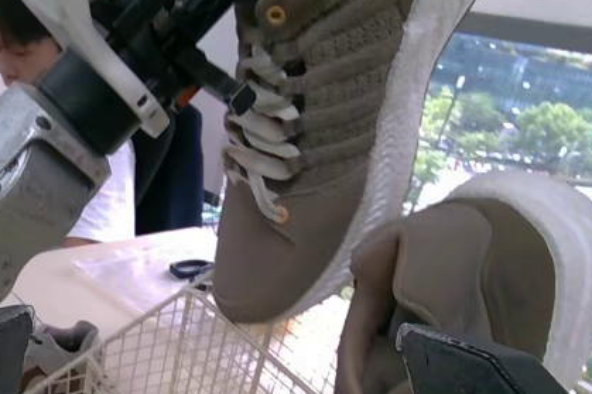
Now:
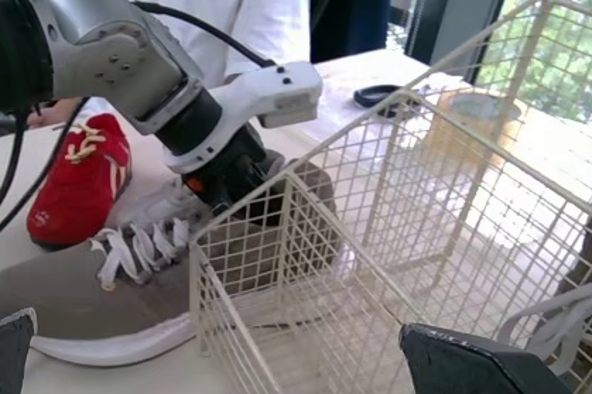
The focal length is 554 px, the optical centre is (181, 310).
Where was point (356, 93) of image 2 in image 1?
[171, 266]
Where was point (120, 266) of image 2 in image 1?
out of view
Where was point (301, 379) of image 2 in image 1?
out of view
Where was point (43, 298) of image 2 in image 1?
out of view
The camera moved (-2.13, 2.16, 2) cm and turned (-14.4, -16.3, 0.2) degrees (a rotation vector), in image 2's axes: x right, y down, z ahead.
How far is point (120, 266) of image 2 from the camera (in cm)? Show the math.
Match in image 1: out of view, so can't triangulate
Depth ≈ 38.8 cm
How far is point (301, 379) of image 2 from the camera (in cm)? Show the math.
Match in image 1: out of view, so can't triangulate
Depth ≈ 37.8 cm
